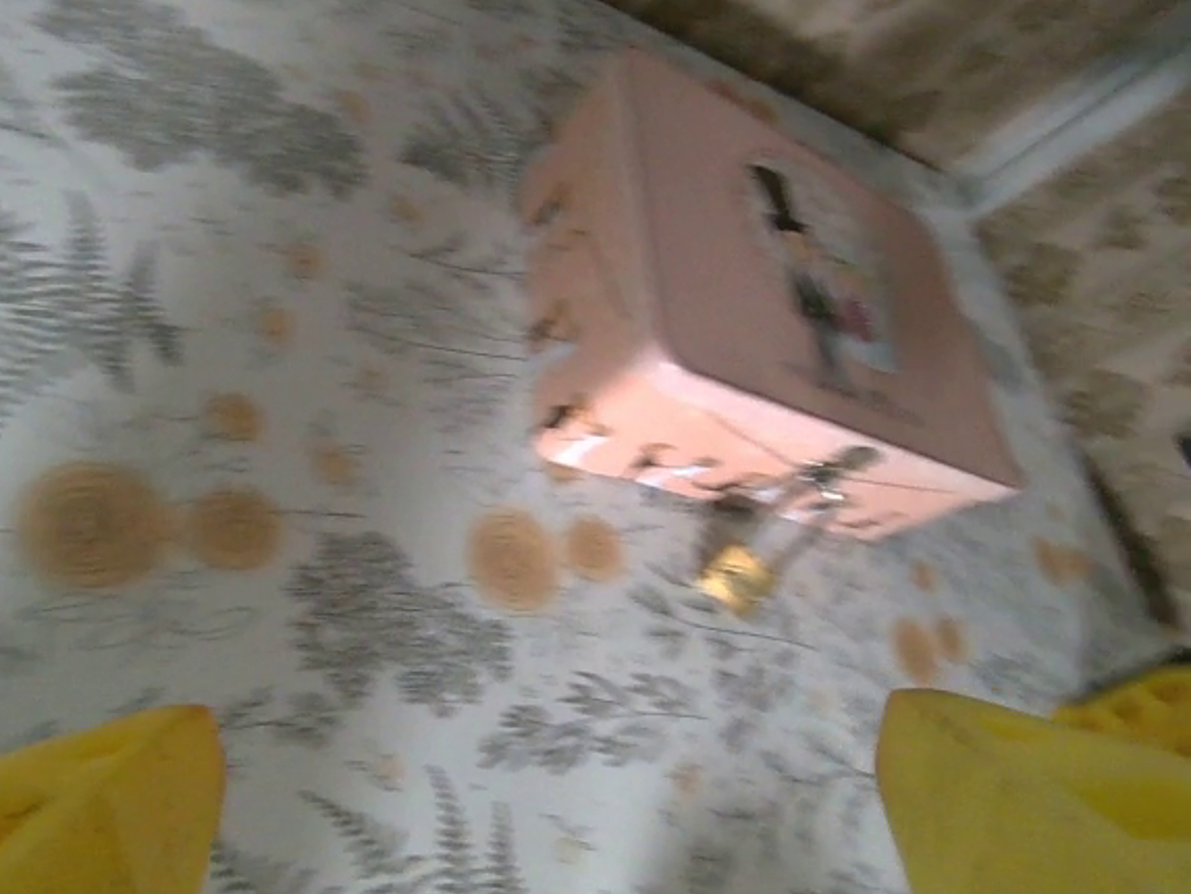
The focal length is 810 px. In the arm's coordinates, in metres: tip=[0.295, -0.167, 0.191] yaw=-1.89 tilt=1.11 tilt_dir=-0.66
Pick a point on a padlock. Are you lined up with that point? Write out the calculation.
Padlock: at (734, 566)
Where the gripper would land if it went straight down: (183, 853)
Offset right in the image ≈ 0.204 m
Offset up in the image ≈ 0.121 m
Image right, in the arm's axes = (cos(yaw), sin(yaw)) = (cos(-1.89), sin(-1.89)) = (-0.314, -0.949)
Image up, in the arm's axes = (-sin(yaw), cos(yaw)) = (0.949, -0.314)
Move = offset right × image right + offset up × image up = 0.204 × (-0.314, -0.949) + 0.121 × (0.949, -0.314) = (0.051, -0.232) m
Target = tip + move = (0.295, -0.167) + (0.051, -0.232) = (0.346, -0.399) m
Distance to move = √(0.051² + (-0.232)²) = 0.238 m
Lined up (within 0.02 m)? 0.238 ≥ 0.02, so no
